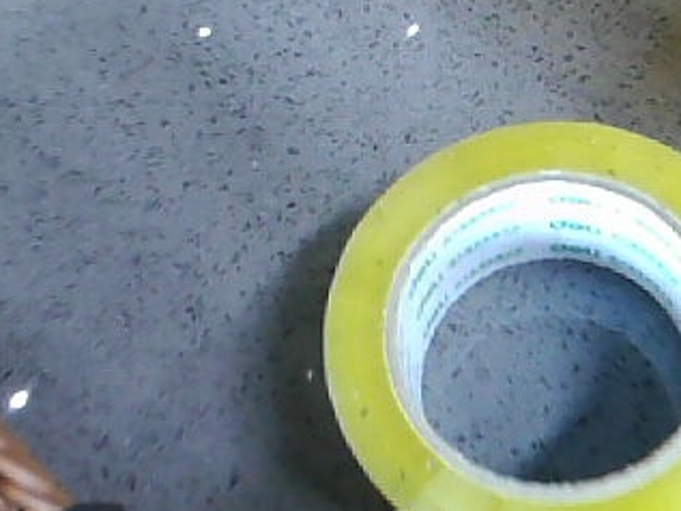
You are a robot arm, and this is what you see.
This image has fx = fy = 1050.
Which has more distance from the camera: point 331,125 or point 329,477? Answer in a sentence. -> Between point 329,477 and point 331,125, the one lying at greater depth is point 331,125.
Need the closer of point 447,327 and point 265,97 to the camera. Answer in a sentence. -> When point 447,327 and point 265,97 are compared by distance to the camera, the closer is point 447,327.
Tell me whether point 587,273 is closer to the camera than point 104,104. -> yes
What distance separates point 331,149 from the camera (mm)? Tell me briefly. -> The camera is separated from point 331,149 by 341 millimeters.
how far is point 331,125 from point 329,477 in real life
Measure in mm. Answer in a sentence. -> The real-world distance between point 329,477 and point 331,125 is approximately 116 millimeters.
